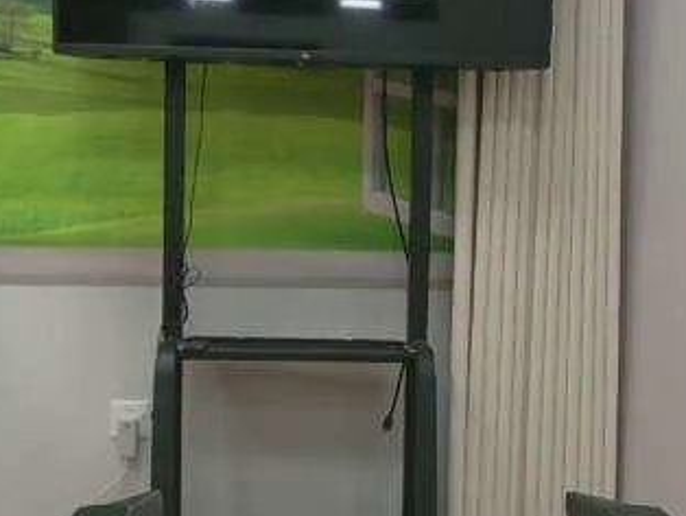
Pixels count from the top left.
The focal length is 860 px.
Question: does pixel x=274, y=436 exceed 4 m in distance from the camera
Answer: no

Question: What's the camera depth reading for pixel x=186, y=178? Use m. Reply in plain English.
Answer: Somewhere near 1.86 m.

Question: Distance of pixel x=97, y=458 relative to pixel x=328, y=420? Use m. Reply in plain English.
Answer: Estimated: 0.52 m.

Question: What's the camera depth reading for pixel x=660, y=149? Use m. Reply in plain English.
Answer: Around 1.73 m.

Question: Camera distance of pixel x=328, y=420? Use m. Reply in plain English.
Answer: 1.92 m, roughly.

Question: the depth at pixel x=25, y=379? Use m. Reply in plain English.
Answer: 1.84 m.

